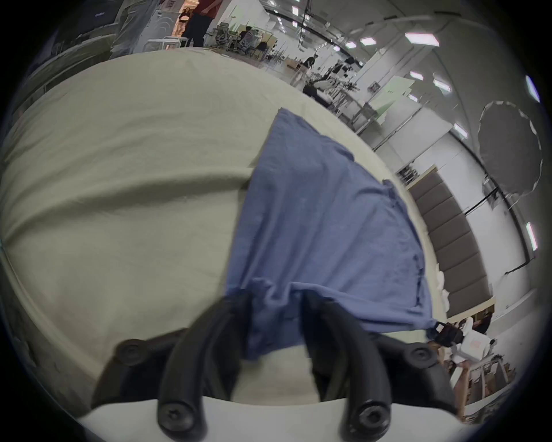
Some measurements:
From the camera, how far is the surface at [301, 138]? -> 271 mm.
Is the surface at [356, 248] or is the surface at [184, 204] the farther one from the camera? -> The surface at [356, 248].
I'm trying to figure out if the surface at [144, 195] or the surface at [350, 105] is closer to the camera. Which? -> The surface at [144, 195].
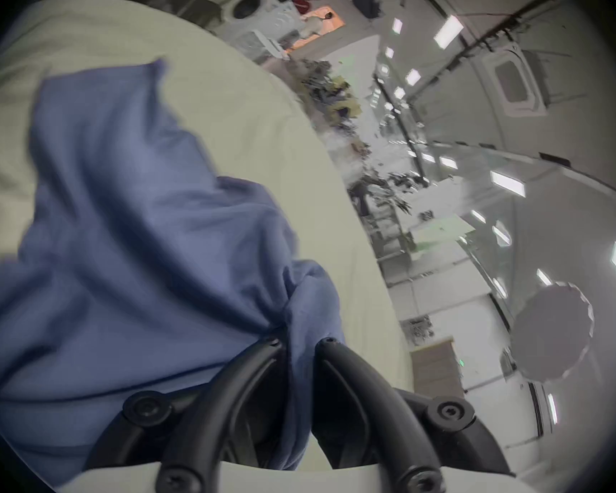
From the camera, how far is the surface at [370, 97]? -> 5750 mm.
Is the surface at [211, 98] or is the surface at [468, 258] the farther one from the camera? -> The surface at [468, 258].
I'm trying to figure out if the surface at [346, 211] or the surface at [446, 306] is closer to the camera. Which? -> The surface at [346, 211].
